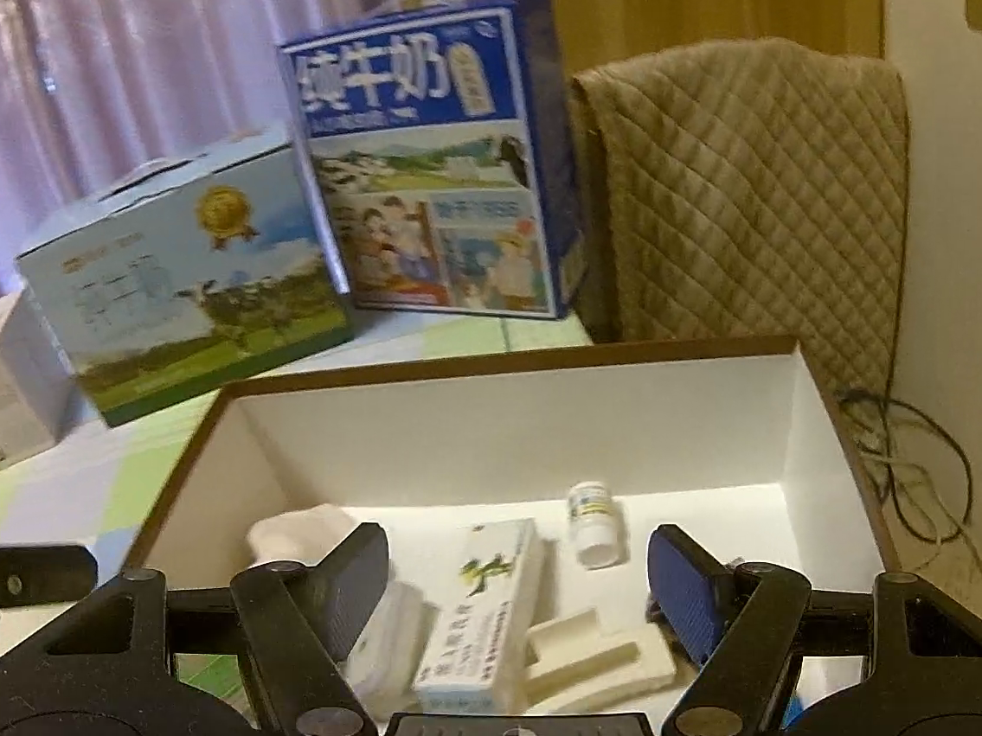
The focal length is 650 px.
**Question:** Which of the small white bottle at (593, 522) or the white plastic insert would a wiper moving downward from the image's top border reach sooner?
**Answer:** the small white bottle

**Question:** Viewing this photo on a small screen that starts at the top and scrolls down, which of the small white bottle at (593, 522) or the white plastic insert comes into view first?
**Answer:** the small white bottle

